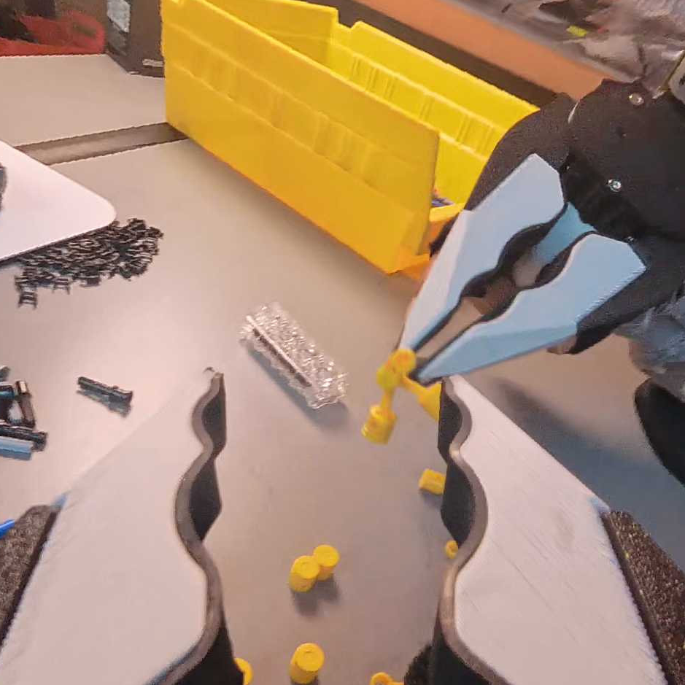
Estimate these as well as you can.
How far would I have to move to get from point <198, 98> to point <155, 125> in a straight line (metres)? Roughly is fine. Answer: 0.05m
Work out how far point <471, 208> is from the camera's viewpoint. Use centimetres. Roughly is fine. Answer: 24cm
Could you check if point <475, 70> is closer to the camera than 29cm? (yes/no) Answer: no
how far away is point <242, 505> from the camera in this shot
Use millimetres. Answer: 231mm
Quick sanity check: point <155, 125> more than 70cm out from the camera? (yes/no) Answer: no
